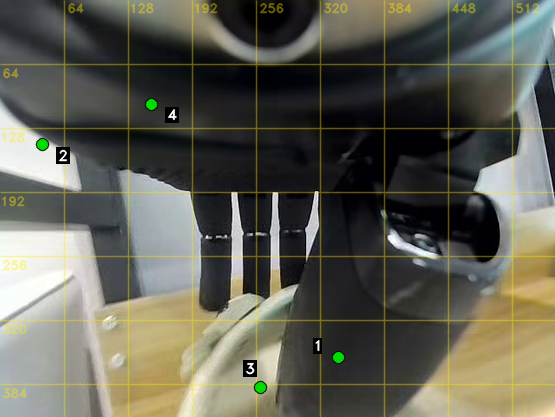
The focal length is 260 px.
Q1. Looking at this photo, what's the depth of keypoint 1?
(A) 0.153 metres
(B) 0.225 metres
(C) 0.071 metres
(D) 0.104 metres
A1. (C) 0.071 metres

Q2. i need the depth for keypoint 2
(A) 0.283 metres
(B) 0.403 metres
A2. (B) 0.403 metres

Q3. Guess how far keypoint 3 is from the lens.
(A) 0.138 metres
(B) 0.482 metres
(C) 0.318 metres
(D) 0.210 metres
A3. (A) 0.138 metres

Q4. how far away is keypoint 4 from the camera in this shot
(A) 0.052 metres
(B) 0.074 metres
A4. (A) 0.052 metres

